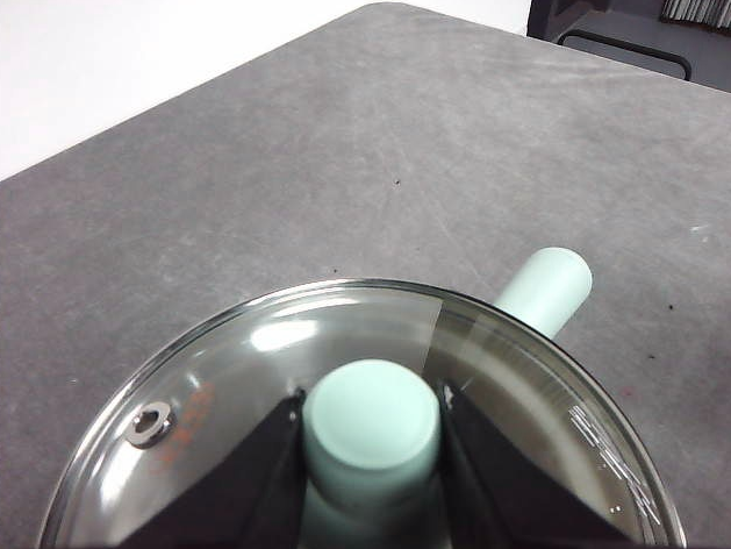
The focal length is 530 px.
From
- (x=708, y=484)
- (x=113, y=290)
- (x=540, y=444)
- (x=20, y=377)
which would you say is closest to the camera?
(x=540, y=444)

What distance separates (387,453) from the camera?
10.8 cm

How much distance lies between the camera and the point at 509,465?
0.307ft

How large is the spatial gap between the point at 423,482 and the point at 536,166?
1.419 feet

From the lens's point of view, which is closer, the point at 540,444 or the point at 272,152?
the point at 540,444

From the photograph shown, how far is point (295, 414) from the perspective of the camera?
0.367 feet

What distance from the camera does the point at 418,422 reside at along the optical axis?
0.369ft

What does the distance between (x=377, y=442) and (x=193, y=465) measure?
2.86 inches

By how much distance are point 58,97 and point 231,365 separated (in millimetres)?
438

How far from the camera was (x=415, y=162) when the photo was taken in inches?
19.67

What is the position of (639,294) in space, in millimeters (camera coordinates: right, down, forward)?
(201, 15, 386)

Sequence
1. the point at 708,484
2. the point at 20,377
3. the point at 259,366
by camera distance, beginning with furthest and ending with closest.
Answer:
the point at 20,377 > the point at 708,484 > the point at 259,366

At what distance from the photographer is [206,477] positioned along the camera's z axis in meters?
0.091

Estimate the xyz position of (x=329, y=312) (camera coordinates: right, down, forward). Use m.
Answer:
(-0.013, 0.014, 0.193)

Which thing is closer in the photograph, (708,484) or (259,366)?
(259,366)

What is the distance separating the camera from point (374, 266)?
0.405 m

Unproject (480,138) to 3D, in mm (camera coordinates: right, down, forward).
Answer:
(115, -135, 526)

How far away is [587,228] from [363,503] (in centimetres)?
38.2

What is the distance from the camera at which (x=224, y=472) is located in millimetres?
92

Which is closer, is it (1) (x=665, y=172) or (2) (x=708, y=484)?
(2) (x=708, y=484)

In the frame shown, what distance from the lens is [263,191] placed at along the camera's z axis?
0.469 meters

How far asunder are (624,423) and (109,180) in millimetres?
465
